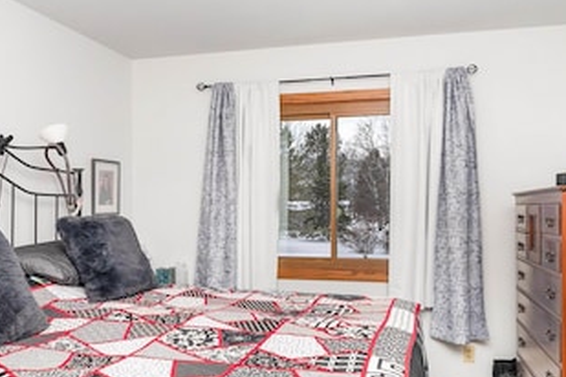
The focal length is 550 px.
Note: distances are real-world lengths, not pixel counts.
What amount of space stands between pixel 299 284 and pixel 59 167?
77.4 inches

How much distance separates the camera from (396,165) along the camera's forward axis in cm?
398

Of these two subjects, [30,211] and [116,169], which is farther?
[116,169]

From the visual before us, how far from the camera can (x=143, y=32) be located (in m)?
3.74

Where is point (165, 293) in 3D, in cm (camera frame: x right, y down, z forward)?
(-64, 57, 291)

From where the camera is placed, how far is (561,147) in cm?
386

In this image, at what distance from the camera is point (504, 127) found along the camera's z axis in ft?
12.9

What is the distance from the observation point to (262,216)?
416cm

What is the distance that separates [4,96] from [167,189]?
1.66m

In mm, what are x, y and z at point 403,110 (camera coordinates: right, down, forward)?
(827, -535, 3968)

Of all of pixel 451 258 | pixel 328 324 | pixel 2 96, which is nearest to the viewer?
pixel 328 324

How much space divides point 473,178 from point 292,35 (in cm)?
158

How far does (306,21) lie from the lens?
361cm

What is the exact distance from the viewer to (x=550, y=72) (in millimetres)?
3880

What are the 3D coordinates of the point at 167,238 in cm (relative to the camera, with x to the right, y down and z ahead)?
(-95, 42, 440)

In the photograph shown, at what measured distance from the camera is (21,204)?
10.2 feet

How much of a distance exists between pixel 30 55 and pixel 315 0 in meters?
1.70

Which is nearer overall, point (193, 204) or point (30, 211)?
point (30, 211)

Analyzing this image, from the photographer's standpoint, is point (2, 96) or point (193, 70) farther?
point (193, 70)

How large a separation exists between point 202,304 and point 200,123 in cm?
206

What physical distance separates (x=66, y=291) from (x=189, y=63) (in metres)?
2.39

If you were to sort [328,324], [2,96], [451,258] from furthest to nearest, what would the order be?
[451,258], [2,96], [328,324]

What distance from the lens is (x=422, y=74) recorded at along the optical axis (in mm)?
3974
